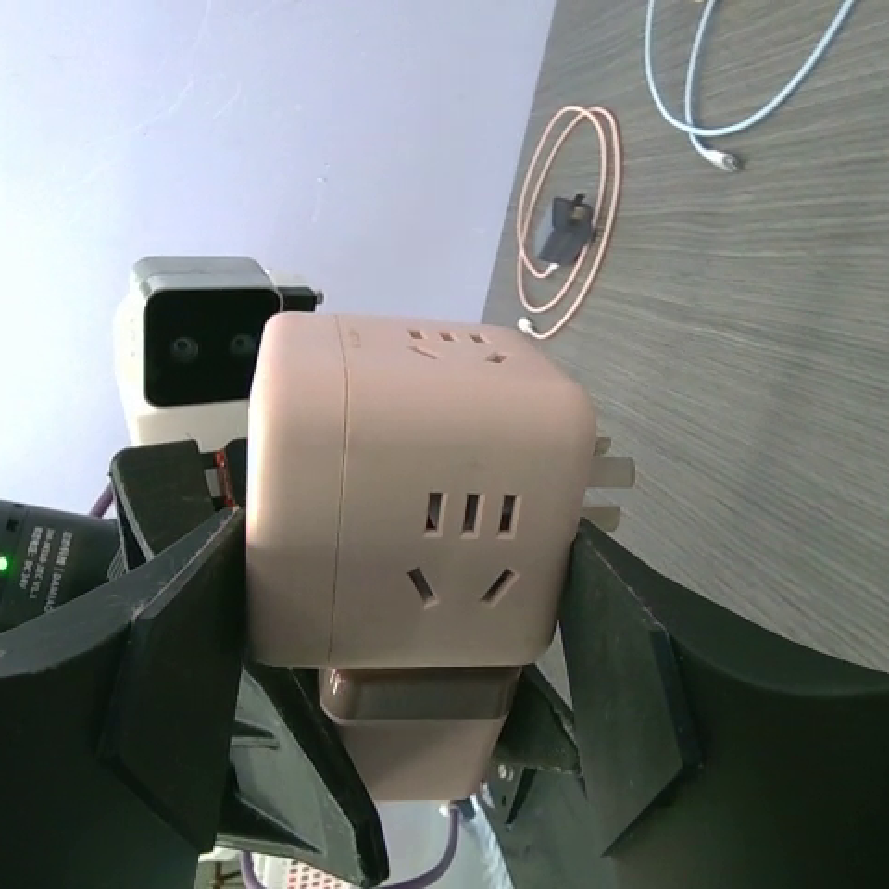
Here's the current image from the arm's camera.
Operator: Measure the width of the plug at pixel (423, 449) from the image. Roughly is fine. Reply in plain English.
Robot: A gripper closing on the plug at pixel (423, 449) needs an opening of about 2 inches.
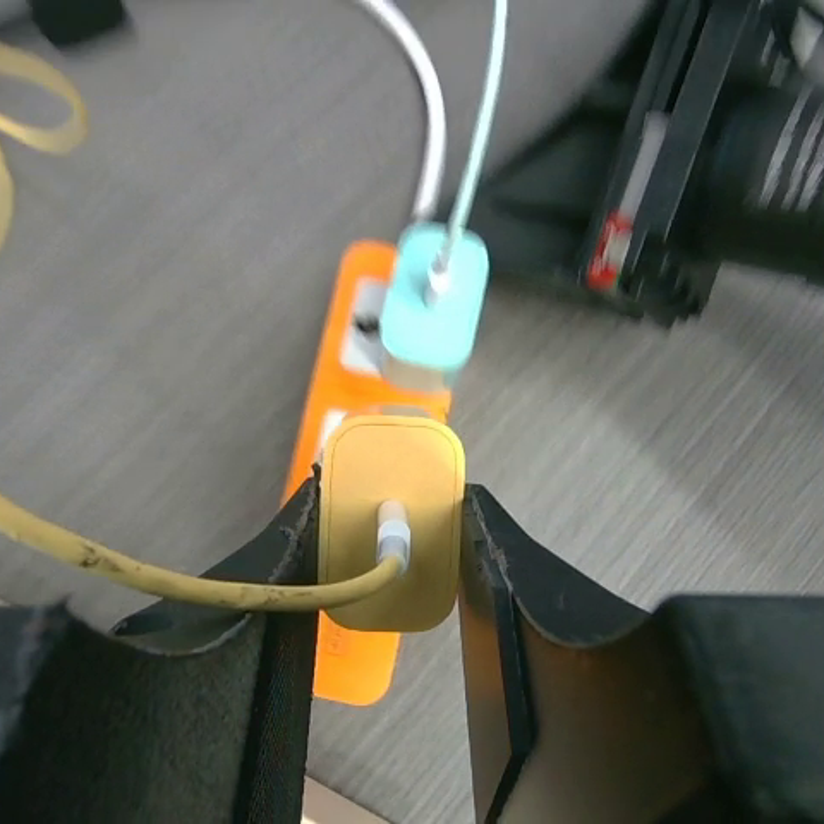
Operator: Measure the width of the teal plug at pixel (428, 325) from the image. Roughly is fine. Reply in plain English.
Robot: A gripper closing on the teal plug at pixel (428, 325) needs an opening of about 1 inch.
